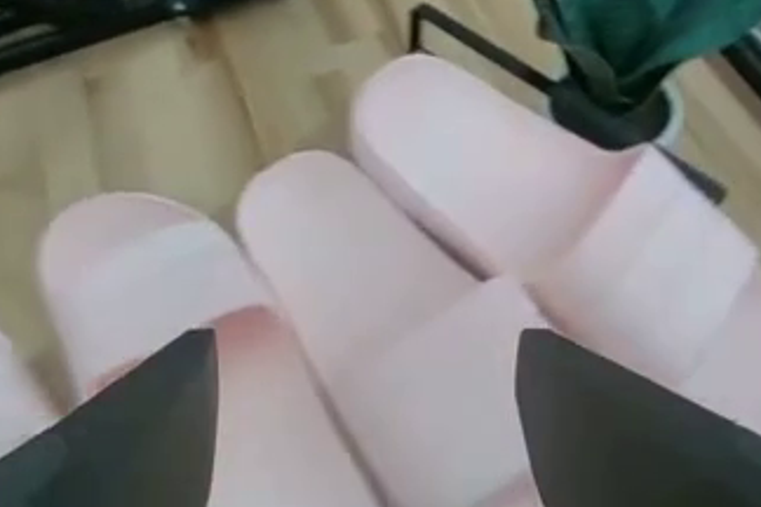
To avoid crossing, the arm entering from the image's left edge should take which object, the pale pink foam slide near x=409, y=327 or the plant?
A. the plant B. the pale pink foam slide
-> B.
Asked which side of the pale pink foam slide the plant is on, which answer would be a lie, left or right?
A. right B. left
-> B.
